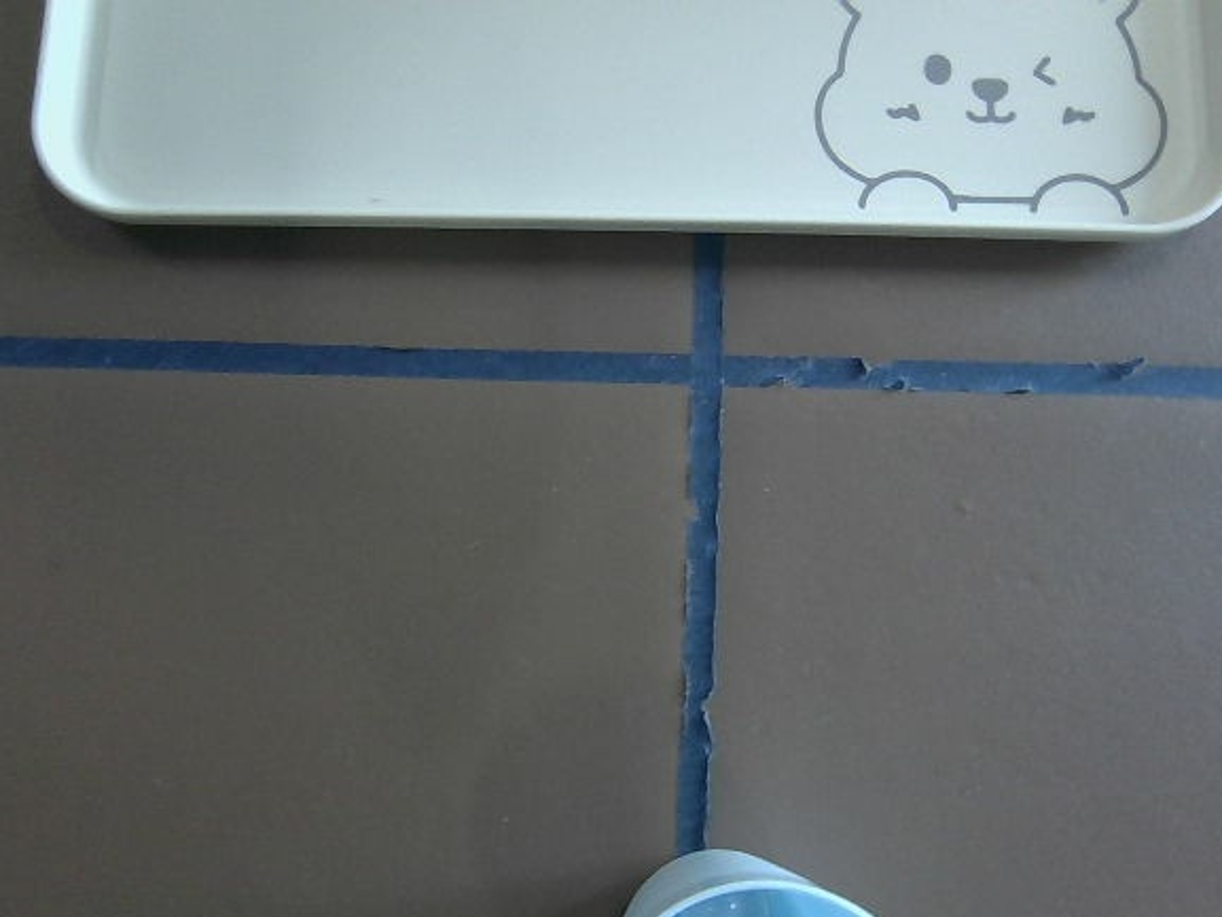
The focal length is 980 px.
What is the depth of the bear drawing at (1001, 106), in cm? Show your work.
Physical size ≈ 11.2 cm
Opposite edges: (816, 106), (1163, 106)
Size in the image = 1163 - 816 = 347 px
Distance = focal length × physical size / size in the image = 980 × 11.2 / 347 = 31.6 cm
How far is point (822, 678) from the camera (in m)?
0.295
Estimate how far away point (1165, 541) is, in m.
0.299
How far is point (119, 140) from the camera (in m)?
0.317
